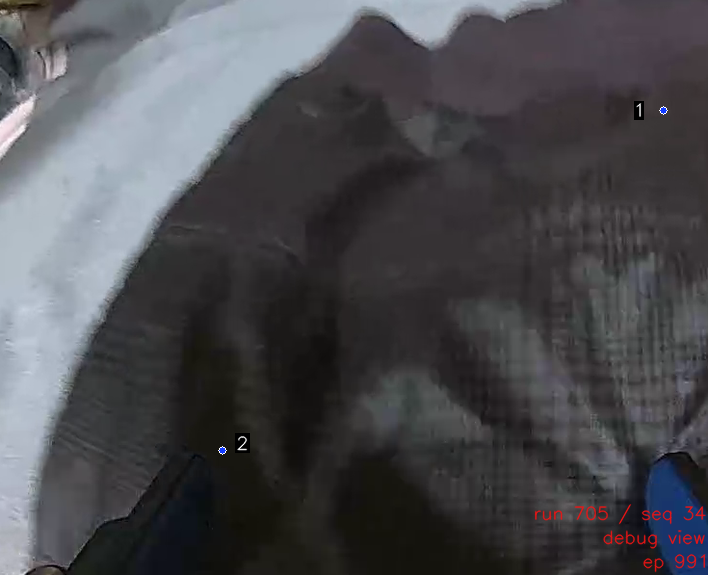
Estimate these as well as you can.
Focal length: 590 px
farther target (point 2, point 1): point 1
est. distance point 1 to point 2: 6 in
